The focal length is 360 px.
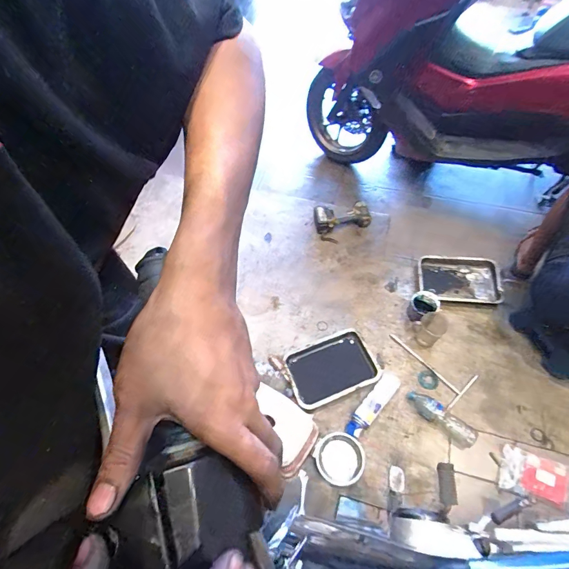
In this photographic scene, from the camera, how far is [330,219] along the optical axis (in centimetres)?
163.1

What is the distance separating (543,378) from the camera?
4.146 ft

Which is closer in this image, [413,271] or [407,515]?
[407,515]

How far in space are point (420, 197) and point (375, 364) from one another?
2.735ft

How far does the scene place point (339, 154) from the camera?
5.910 ft

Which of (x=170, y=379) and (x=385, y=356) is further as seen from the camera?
(x=385, y=356)

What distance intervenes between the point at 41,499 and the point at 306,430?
97.5 centimetres

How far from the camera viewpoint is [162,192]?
40.3 centimetres

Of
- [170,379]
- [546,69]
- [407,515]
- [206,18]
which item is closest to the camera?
[170,379]

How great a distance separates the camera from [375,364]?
4.292ft

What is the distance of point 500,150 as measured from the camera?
1.382 meters

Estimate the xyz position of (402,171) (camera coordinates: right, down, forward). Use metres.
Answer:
(0.556, -0.532, 1.704)

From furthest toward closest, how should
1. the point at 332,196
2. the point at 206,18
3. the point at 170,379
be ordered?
the point at 332,196, the point at 206,18, the point at 170,379

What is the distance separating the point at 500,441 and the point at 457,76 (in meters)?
1.224

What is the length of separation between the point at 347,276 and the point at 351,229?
0.222 m

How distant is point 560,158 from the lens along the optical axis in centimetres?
130.7

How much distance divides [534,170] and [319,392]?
1187mm

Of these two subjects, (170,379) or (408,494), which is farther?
(408,494)

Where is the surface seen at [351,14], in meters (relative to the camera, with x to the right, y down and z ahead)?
(0.243, -0.972, 1.305)

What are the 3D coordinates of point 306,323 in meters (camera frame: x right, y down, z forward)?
(0.085, 0.154, 1.428)

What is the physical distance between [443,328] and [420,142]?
77.7 centimetres

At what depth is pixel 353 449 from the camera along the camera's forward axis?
1.164 meters

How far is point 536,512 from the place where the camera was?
1.066 meters
